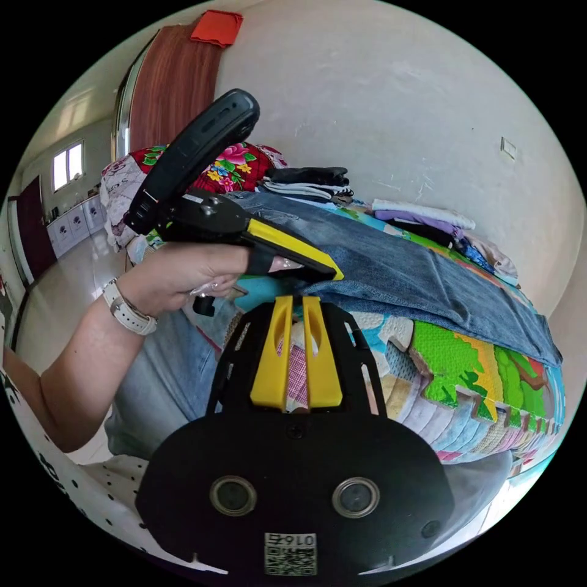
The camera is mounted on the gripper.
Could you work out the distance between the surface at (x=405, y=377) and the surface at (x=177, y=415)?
38.9 cm
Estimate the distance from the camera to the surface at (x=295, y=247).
13.5 cm
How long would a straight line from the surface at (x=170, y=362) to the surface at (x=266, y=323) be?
33.0 cm
